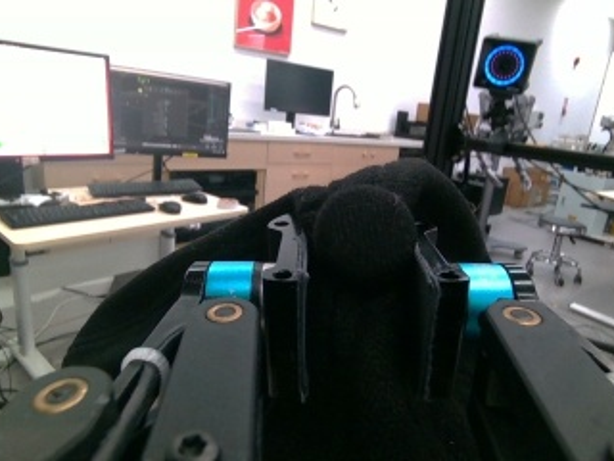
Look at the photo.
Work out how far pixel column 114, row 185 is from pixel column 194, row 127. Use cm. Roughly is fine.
39 cm
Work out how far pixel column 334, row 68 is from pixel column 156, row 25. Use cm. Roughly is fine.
140 cm
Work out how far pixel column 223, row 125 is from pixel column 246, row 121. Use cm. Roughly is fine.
117 cm
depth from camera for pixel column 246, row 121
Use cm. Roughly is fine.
291 cm
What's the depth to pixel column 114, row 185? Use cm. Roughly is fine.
161 cm
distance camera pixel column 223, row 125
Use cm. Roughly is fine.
178 cm
